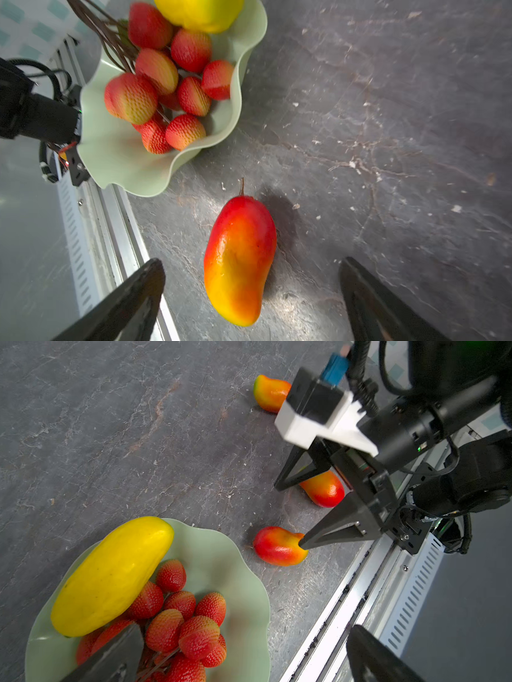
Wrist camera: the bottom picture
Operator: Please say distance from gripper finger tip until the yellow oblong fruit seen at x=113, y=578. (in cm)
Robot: 13.7 cm
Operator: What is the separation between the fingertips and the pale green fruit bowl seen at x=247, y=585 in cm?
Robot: 15.2 cm
